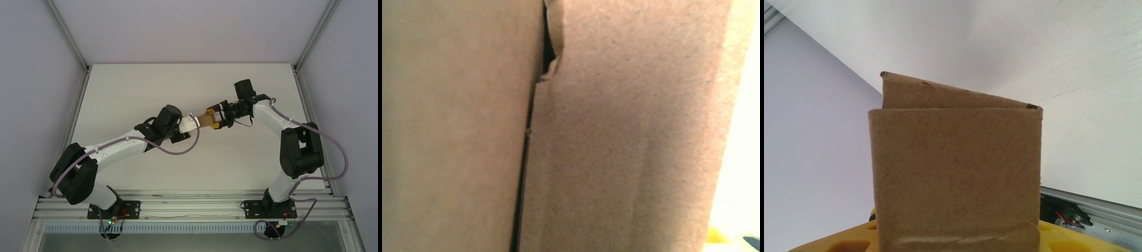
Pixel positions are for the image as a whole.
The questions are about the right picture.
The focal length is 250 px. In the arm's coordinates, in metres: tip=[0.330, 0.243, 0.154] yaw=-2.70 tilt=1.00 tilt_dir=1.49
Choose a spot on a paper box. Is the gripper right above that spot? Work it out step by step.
Paper box: pixel (955, 173)
Spot straight below the gripper: (1121, 2)
Error right in the image ≈ -0.010 m
Error up in the image ≈ 0.038 m (measured in the arm's xy plane; from this camera angle, the point appears below the landing spot)
Image right, in the arm's axes = (cos(yaw), sin(yaw)) = (cos(-2.70), sin(-2.70)) = (-0.904, -0.427)
Image up, in the arm's axes = (-sin(yaw), cos(yaw)) = (0.427, -0.904)
Move = error right × image right + error up × image up = -0.010 × (-0.904, -0.427) + 0.038 × (0.427, -0.904) = (0.025, -0.030) m
New position = tip + move = (0.330, 0.243) + (0.025, -0.030) = (0.355, 0.213) m
Distance to move = √(0.025² + (-0.030)²) = 0.039 m
Lined up (within 0.02 m)? 0.039 ≥ 0.02, so no
